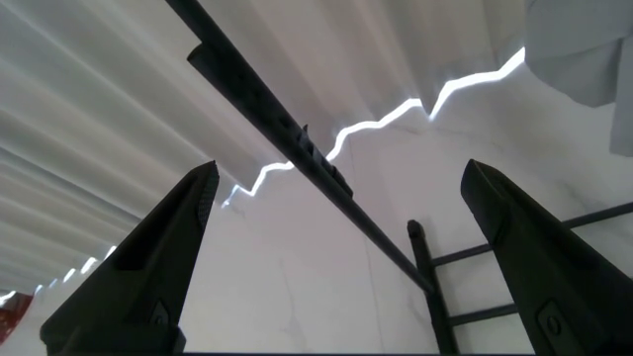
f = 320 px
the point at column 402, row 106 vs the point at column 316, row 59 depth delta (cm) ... 14.5
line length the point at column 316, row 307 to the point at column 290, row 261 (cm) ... 18.6
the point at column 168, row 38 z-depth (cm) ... 87.1
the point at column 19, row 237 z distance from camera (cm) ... 148.7
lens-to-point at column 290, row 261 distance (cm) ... 102.6
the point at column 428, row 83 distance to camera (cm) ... 102.7
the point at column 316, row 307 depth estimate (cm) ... 88.8
